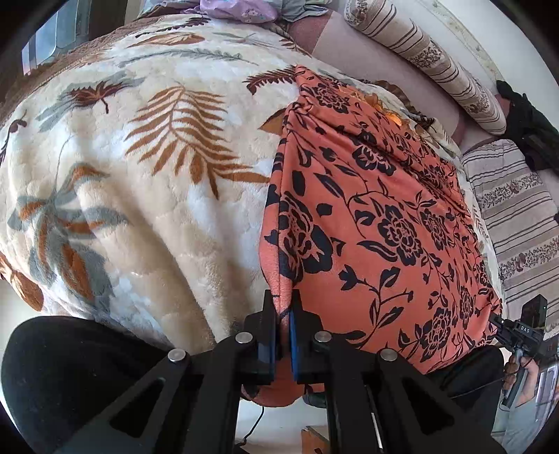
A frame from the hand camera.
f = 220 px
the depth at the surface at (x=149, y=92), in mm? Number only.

161

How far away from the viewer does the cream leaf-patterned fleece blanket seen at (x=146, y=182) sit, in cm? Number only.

11.9

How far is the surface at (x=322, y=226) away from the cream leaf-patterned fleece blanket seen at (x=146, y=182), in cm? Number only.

13.3

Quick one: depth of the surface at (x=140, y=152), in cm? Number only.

12.7

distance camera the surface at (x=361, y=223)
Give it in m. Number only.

0.183

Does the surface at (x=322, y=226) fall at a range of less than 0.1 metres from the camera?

No

